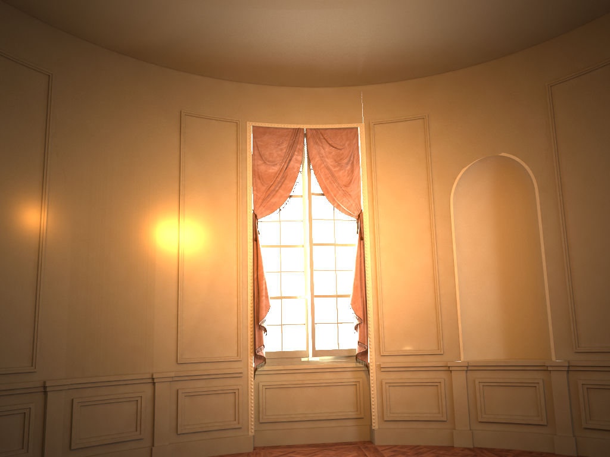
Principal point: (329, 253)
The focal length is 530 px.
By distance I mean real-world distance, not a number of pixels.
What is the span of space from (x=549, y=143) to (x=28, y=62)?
5.17 metres

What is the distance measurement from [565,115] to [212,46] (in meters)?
3.76

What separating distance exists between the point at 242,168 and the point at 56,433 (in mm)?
3308

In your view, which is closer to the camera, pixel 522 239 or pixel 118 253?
pixel 118 253

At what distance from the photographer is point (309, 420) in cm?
609

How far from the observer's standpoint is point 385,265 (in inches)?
242

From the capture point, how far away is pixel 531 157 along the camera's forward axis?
5658 mm

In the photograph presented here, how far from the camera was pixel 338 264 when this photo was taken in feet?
20.9

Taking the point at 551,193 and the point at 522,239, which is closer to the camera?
the point at 551,193

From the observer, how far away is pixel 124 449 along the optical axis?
16.8 ft

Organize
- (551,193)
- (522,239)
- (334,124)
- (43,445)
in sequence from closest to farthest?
1. (43,445)
2. (551,193)
3. (522,239)
4. (334,124)

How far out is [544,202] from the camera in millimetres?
5521

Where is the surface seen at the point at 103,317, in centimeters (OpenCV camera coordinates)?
(-220, 63, 516)

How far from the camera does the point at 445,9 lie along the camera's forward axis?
5084 mm

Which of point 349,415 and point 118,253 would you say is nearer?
point 118,253

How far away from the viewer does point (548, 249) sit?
5440 mm

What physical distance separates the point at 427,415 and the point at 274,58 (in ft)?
14.0

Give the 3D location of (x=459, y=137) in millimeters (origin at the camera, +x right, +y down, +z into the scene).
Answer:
(1507, -1341, 6114)

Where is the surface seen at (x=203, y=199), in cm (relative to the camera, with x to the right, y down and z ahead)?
(-142, -61, 595)

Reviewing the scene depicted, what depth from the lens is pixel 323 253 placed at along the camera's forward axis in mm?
6340

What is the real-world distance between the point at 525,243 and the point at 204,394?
3917 millimetres

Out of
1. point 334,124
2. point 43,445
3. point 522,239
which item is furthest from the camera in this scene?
point 334,124

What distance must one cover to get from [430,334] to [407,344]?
0.29 meters
